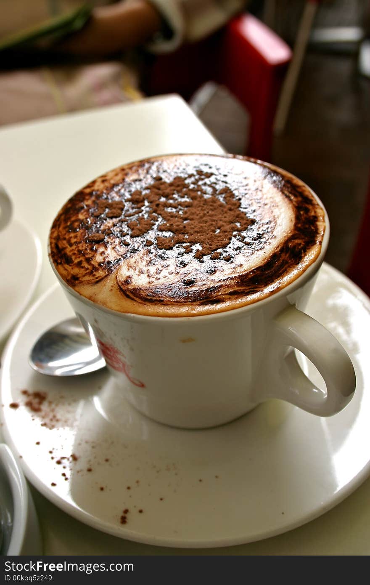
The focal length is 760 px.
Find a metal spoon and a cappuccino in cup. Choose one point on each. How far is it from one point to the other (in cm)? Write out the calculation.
Metal spoon: at (65, 351), depth ≈ 32.6 cm
Cappuccino in cup: at (201, 285), depth ≈ 26.0 cm
Offset in the image plane ≈ 6.4 cm
Depth offset = 32.6 − 26.0 = 6.6 cm
Distance = √(offset in the image plane² + depth offset²) = √(6.4² + 6.6²) = 9.2 cm
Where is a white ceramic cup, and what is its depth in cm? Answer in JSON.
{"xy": [222, 358], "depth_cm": 26.1}
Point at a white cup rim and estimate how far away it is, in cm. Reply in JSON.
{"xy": [228, 312], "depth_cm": 24.7}
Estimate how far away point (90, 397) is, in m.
0.311
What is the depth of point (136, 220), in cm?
29.3
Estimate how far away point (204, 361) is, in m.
0.260
